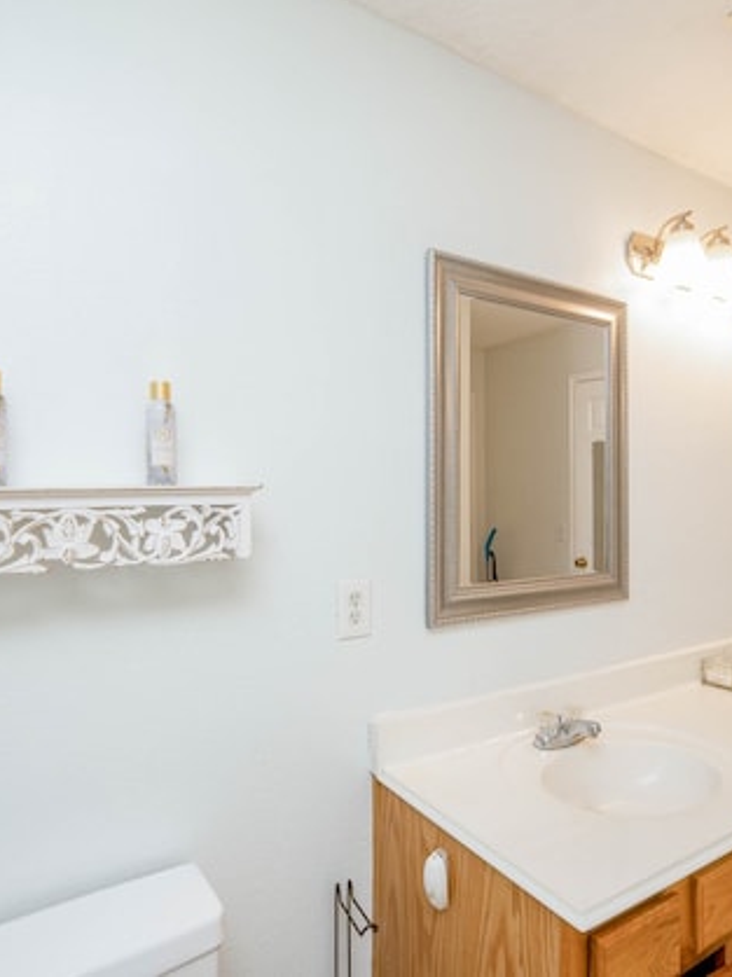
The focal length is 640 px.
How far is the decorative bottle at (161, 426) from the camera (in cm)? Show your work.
Edges: (160, 379), (160, 486)
Actual span ~ 17.6 cm
Apparent span = 486 - 379 = 107 px
Depth = focal length * actual span / apparent span = 640 * 17.6 / 107 = 105.3 cm
